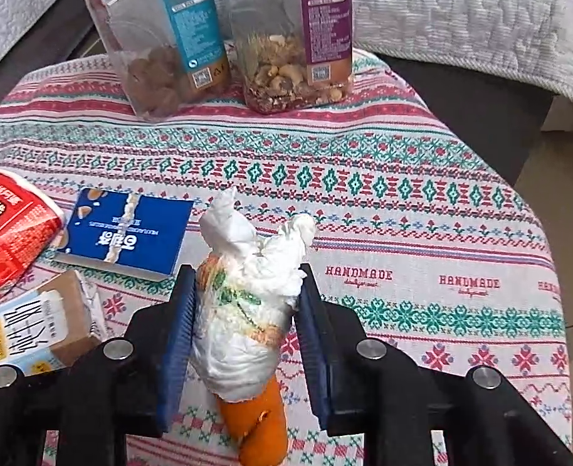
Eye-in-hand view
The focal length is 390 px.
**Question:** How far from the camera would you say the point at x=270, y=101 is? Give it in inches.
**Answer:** Its depth is about 12.0 in.

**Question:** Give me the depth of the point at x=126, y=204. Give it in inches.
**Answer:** About 9.9 in.

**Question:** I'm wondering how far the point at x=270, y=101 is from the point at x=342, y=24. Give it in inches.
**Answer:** 3.5 in or so.

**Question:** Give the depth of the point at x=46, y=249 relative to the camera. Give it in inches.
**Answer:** Somewhere near 10.2 in.

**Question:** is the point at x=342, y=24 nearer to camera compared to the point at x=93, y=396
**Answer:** No.

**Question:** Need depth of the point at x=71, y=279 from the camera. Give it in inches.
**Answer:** Roughly 8.1 in.

